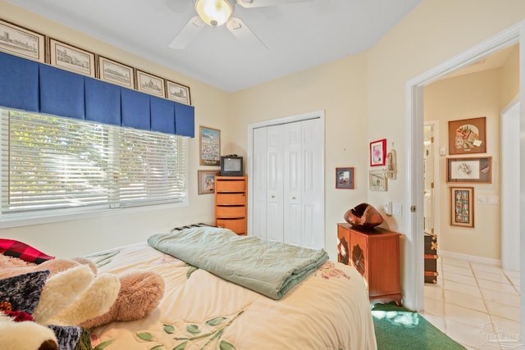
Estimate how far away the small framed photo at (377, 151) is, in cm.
235.7
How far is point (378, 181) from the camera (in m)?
2.369
